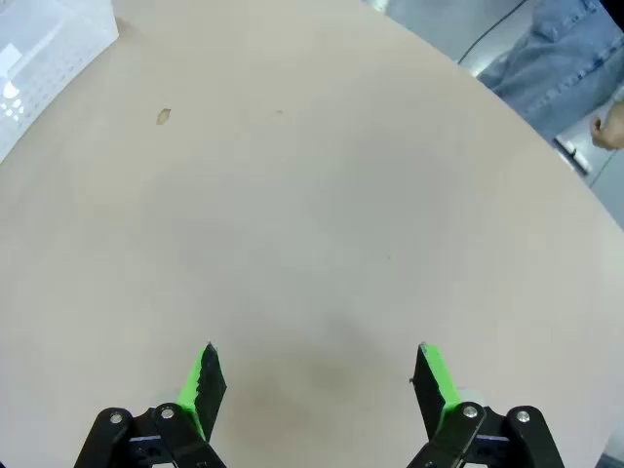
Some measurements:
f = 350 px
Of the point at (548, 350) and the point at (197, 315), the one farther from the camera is the point at (548, 350).
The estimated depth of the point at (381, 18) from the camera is thirty-one centimetres.
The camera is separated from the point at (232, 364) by twenty-four centimetres.
